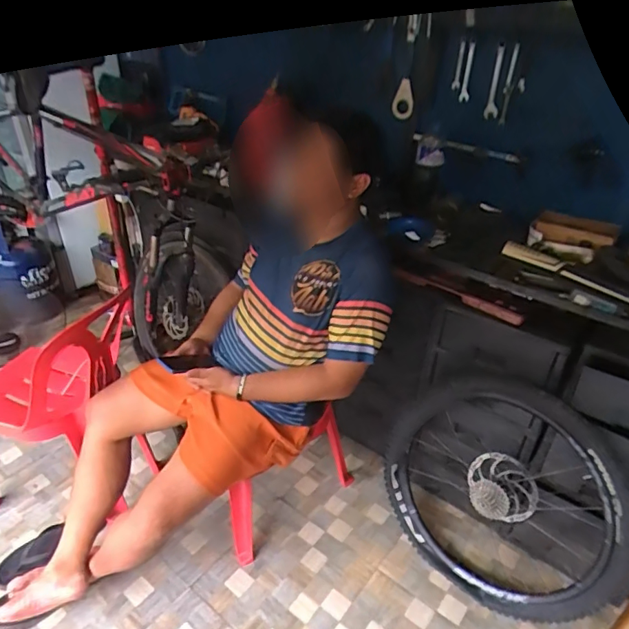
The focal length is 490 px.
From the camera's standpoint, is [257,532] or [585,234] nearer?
[585,234]

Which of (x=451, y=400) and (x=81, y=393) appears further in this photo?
(x=81, y=393)

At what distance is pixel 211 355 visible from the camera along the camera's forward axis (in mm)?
1311

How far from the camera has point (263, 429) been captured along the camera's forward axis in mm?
1202

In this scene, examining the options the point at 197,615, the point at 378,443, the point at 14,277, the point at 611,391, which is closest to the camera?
the point at 611,391

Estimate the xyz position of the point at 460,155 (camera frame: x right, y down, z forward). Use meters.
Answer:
(0.451, -0.491, 1.508)

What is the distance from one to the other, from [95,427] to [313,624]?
81.4 cm

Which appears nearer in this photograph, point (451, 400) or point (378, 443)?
point (451, 400)

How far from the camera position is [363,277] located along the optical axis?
120.9 cm

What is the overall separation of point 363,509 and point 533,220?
1.09m

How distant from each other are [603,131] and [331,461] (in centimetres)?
139.2

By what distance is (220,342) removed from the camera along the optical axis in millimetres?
1309

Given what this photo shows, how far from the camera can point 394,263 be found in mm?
1369

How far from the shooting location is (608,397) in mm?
1201

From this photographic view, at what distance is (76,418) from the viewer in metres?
1.39

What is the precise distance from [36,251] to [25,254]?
5.4 cm

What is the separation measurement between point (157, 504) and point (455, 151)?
1.28 metres

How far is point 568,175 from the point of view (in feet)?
4.68

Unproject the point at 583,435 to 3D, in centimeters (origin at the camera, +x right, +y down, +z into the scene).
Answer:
(67.1, 30.3, 122.1)

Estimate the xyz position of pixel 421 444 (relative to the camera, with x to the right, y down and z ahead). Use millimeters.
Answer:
(352, 426, 1607)

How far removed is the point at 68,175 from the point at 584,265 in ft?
5.07

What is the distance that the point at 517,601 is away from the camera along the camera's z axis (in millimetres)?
1355

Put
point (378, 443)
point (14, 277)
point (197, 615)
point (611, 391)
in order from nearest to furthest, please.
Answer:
point (611, 391)
point (197, 615)
point (378, 443)
point (14, 277)
